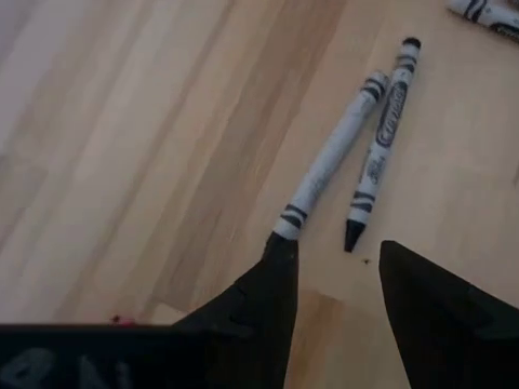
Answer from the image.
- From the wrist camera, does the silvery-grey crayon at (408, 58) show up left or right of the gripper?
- Right!
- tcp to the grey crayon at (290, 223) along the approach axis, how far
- It's 2.3cm.
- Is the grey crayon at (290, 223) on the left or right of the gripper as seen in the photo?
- The answer is left.
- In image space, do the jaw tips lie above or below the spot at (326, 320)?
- The jaw tips appear above the spot at (326, 320) in the photo.
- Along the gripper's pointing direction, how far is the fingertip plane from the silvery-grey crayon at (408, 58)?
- 5.7cm more.
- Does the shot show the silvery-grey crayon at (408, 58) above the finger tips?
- Yes.
